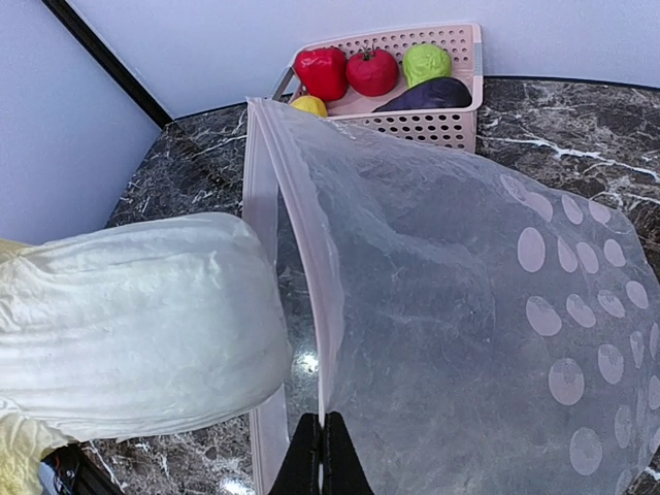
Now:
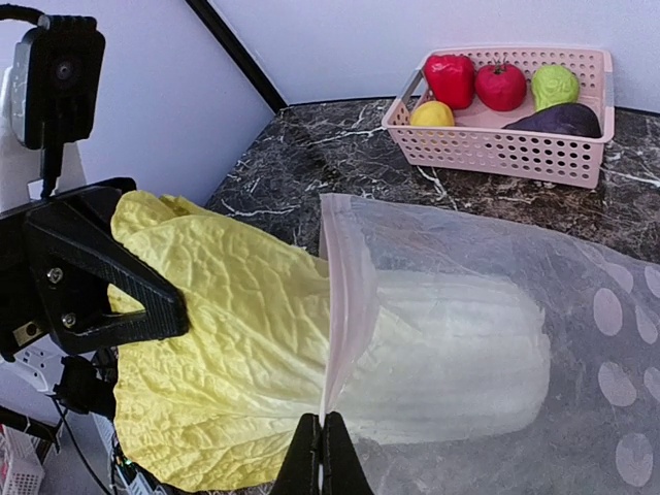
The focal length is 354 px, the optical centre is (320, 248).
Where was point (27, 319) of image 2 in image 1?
moved
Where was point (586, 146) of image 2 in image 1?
[455, 117]
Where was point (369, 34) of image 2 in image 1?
[241, 38]
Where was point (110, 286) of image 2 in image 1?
out of view
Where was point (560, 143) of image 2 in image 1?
[429, 118]
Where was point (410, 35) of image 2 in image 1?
[281, 34]
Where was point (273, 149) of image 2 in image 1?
[160, 165]
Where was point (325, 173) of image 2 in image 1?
[209, 183]
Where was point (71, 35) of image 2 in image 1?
moved
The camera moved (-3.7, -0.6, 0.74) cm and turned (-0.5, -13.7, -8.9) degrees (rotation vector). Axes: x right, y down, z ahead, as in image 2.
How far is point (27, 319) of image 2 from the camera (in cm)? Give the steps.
Same point in image 1: it moved, so can't triangulate
Depth: about 11.8 cm
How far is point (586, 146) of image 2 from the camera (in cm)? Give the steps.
Same point in image 1: (455, 117)
Lens distortion: too large to triangulate
Depth: about 28.6 cm
